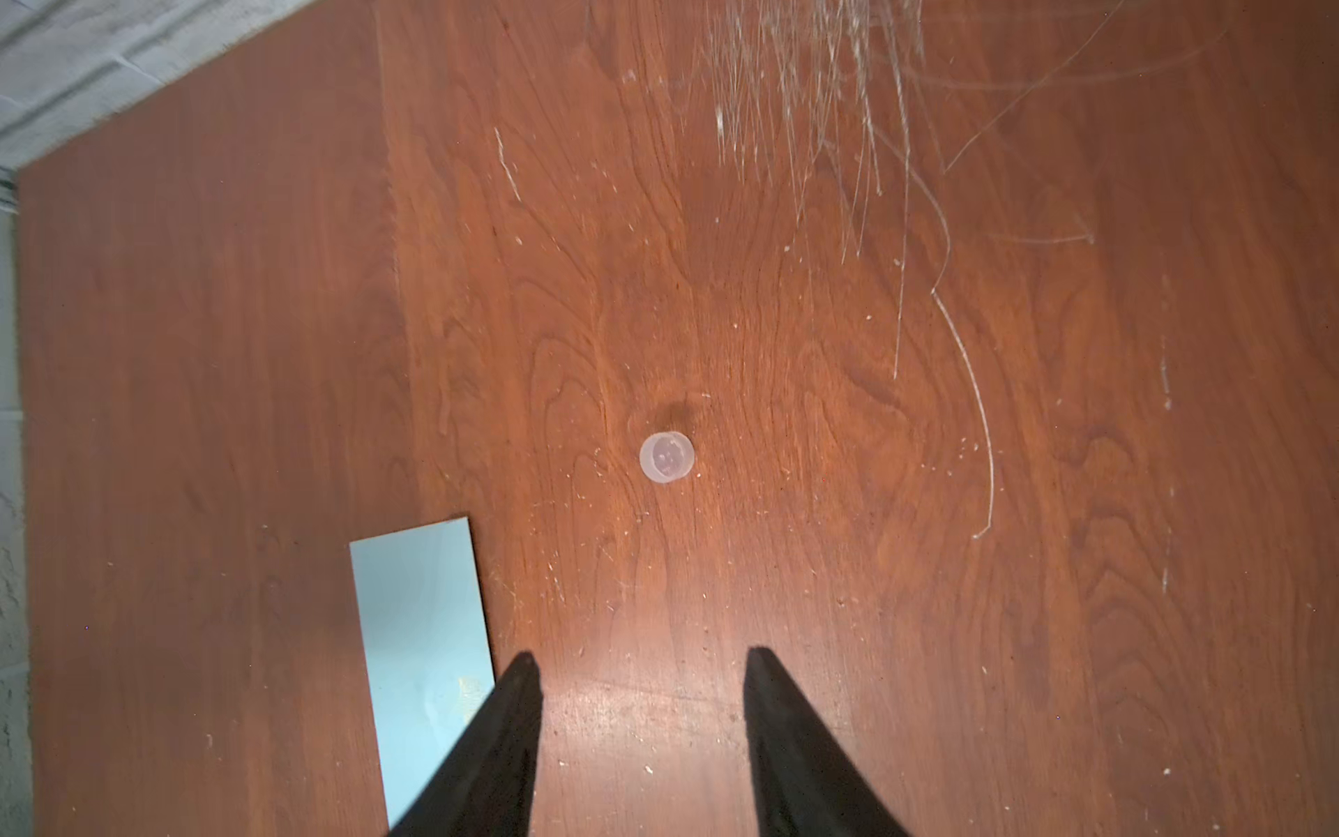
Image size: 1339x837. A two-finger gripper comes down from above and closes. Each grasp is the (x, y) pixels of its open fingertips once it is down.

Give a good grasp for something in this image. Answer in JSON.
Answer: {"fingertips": [[665, 414], [681, 497]]}

